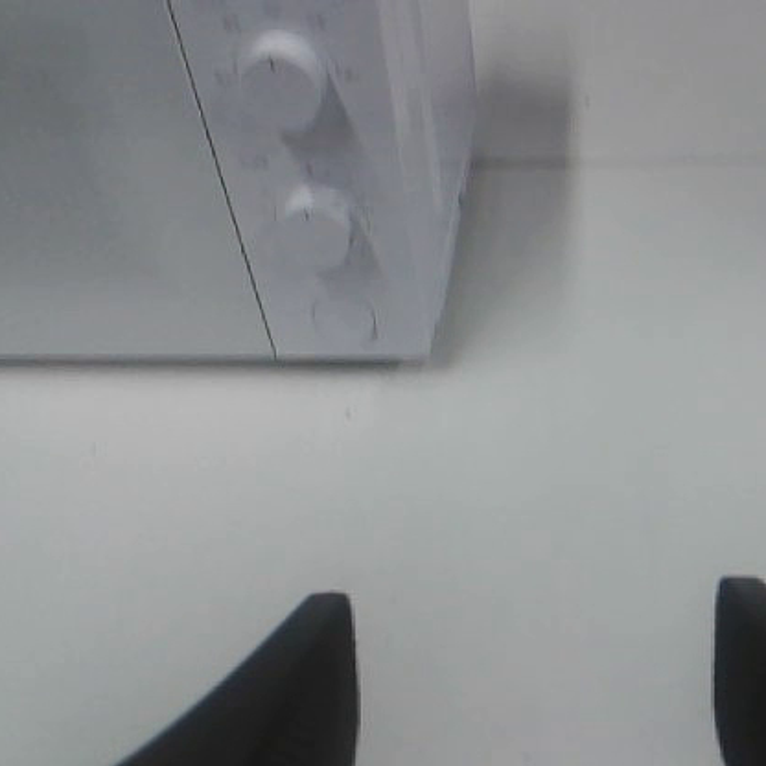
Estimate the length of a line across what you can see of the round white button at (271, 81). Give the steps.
True size ~ 3.7 cm
Opposite edges: (240, 81), (326, 81)
Size in pixels = 326 - 240 = 86 px
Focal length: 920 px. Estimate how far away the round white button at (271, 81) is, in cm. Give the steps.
Depth = focal length * true size / size in pixels = 920 * 3.7 / 86 = 39.6 cm
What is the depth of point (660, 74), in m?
0.824
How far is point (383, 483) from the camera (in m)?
0.495
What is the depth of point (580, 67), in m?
0.840
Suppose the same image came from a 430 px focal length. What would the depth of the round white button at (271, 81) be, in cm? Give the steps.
Depth = focal length * true size / size in pixels = 430 * 3.7 / 86 = 18.5 cm
